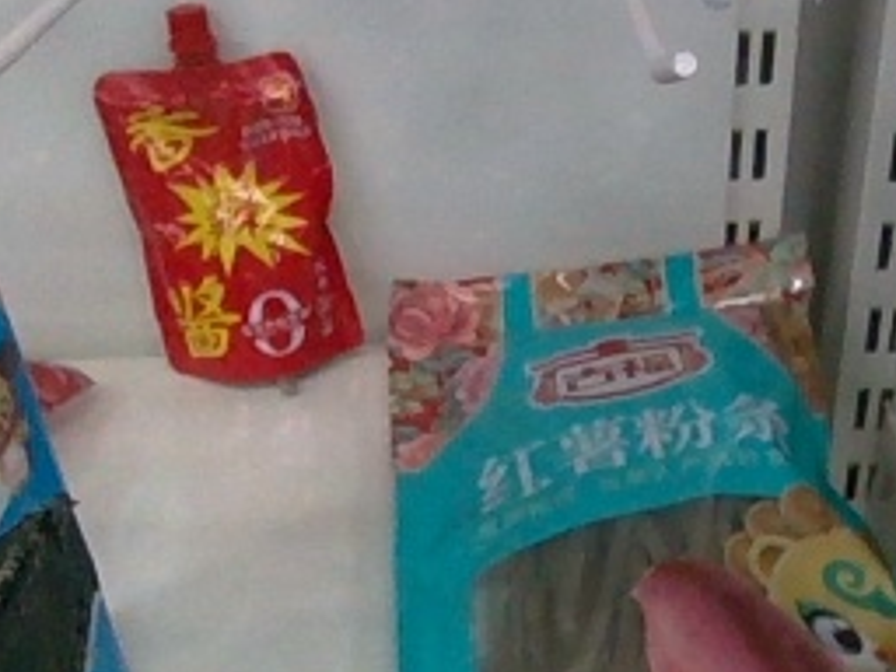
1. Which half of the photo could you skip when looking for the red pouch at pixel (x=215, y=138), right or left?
right
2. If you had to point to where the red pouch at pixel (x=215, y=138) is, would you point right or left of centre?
left
